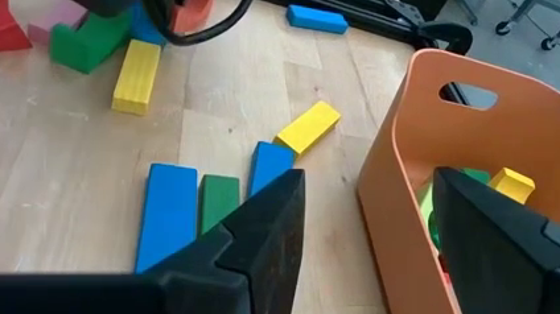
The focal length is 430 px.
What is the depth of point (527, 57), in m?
3.062
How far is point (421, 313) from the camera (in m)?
0.235
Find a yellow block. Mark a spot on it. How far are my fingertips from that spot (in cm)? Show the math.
Where the fingertips would meet: pixel (366, 185), depth ≈ 10.9 cm
Yellow block: pixel (132, 91), depth ≈ 30.5 cm
Forward = object depth - fingertip depth = 30.5 - 10.9 = 19.6 cm
Right of the fingertips ≈ -14.8 cm
Down from the fingertips ≈ -3.4 cm
Total distance = sqrt(forward^2 + right^2 + down^2) = sqrt(19.6^2 + (-14.8)^2 + (-3.4)^2) = 24.8 cm
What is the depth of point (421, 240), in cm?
24.1
